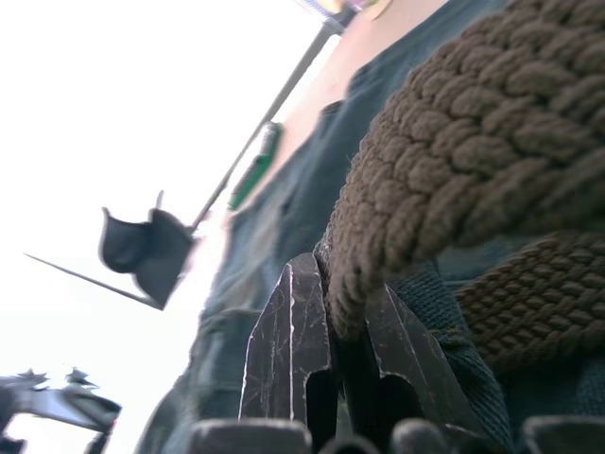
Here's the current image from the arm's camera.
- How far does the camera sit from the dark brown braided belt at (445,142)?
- about 0.056 m
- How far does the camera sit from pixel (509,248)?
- about 0.133 m
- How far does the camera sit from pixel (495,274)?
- about 0.123 m
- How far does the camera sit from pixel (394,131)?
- about 0.067 m
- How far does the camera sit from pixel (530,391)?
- about 0.108 m
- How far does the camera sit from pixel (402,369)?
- about 0.060 m
